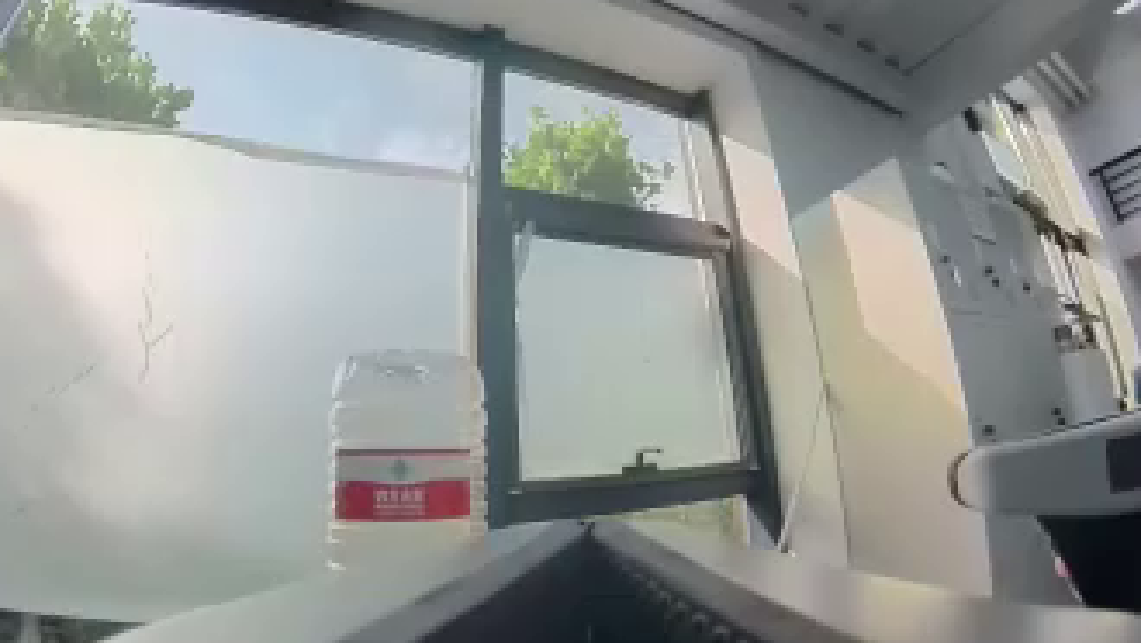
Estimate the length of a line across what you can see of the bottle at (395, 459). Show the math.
True span ≈ 22.0 cm
Opposite edges: (333, 459), (482, 459)
Span in pixels = 482 − 333 = 149 px
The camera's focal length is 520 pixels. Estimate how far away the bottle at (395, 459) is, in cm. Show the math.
Depth = focal length × true span / span in pixels = 520 × 22.0 / 149 = 76.8 cm
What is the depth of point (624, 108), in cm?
202.5
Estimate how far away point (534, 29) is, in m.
1.751
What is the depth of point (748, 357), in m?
1.721
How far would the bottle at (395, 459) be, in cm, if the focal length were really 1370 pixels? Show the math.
Depth = focal length × true span / span in pixels = 1370 × 22.0 / 149 = 202.3 cm
